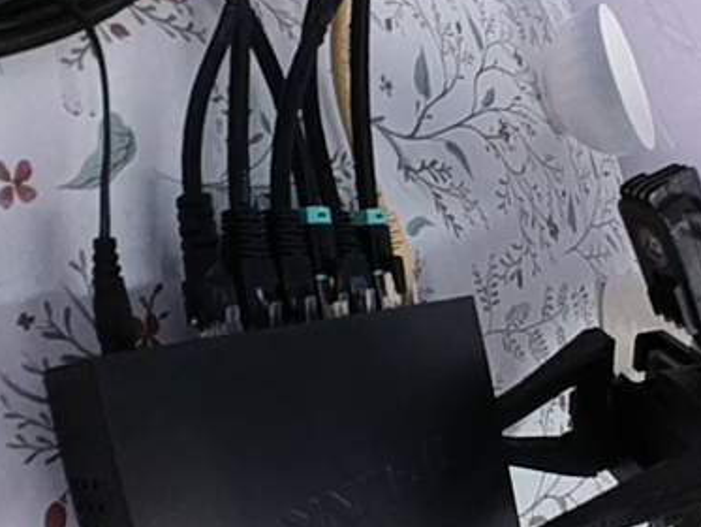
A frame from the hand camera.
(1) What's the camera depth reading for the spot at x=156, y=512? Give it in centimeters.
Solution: That's 11.8 cm.
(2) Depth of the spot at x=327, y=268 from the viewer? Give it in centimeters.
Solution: About 18.9 cm.
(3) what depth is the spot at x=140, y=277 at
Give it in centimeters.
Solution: Roughly 15.9 cm.
